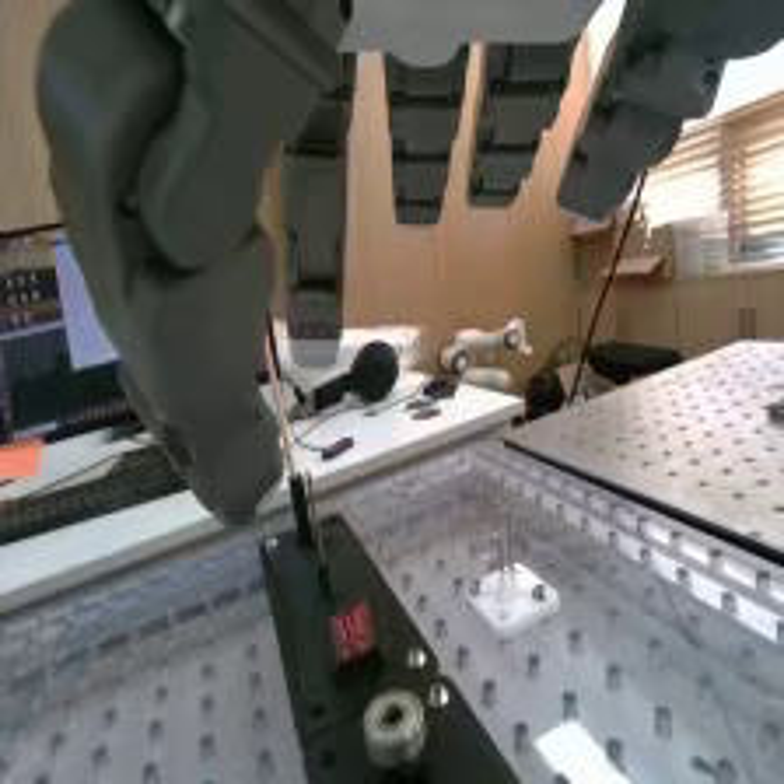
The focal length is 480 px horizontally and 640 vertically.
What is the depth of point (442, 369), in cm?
276.3
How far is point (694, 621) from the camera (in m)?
0.224
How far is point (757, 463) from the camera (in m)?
0.344
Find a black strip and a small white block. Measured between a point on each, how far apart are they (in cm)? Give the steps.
Black strip: at (764, 551), depth ≈ 26.3 cm
Small white block: at (512, 600), depth ≈ 25.4 cm
Offset across the image ≈ 14.3 cm
Depth offset = 26.3 − 25.4 = 0.9 cm
Straight-line distance = √(offset across the image² + depth offset²) = √(14.3² + 0.9²) = 14.3 cm
